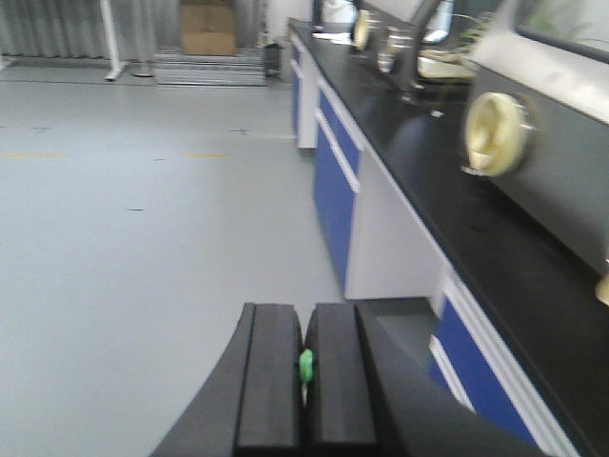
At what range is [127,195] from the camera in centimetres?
242.9

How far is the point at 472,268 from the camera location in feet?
2.399

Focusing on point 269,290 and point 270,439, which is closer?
point 270,439

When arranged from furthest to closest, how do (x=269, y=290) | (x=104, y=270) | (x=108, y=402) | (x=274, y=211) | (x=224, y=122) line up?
(x=224, y=122)
(x=274, y=211)
(x=104, y=270)
(x=269, y=290)
(x=108, y=402)

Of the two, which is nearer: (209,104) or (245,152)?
(245,152)

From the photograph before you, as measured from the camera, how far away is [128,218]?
88.10 inches

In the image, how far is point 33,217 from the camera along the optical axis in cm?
219.7

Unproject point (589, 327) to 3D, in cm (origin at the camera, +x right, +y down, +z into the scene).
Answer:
(37.7, 15.0, 62.3)

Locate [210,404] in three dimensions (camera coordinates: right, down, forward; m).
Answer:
(-0.024, 0.050, 0.124)

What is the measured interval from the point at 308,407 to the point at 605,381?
0.602 meters

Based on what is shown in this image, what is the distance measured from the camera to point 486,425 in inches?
2.83

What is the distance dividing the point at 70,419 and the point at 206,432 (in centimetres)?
144.3

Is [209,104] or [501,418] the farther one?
[209,104]

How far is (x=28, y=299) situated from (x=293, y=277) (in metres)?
0.966

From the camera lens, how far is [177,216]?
7.448 feet

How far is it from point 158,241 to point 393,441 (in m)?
2.107

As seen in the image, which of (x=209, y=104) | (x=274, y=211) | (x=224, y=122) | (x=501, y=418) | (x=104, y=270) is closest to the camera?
(x=501, y=418)

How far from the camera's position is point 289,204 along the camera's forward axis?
7.186 feet

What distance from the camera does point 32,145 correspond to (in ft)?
9.584

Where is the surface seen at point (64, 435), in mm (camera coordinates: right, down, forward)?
(-641, 599, 1276)

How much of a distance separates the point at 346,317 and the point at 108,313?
175.2cm

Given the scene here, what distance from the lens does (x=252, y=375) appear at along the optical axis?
5.11 inches

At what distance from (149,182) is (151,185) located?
0.136 feet
